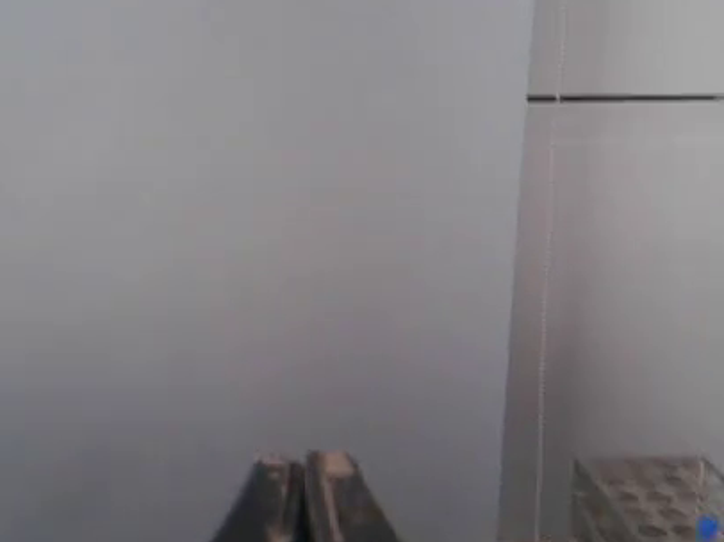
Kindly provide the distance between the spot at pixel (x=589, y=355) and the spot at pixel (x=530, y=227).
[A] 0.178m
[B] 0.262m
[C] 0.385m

A

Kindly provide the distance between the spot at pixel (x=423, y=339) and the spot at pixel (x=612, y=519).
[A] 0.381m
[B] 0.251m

A

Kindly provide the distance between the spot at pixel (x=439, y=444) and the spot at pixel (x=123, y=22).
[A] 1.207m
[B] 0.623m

B

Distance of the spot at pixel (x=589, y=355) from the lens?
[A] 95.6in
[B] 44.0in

B

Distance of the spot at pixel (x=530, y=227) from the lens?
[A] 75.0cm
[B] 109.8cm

B

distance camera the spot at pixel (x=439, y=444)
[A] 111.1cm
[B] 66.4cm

A

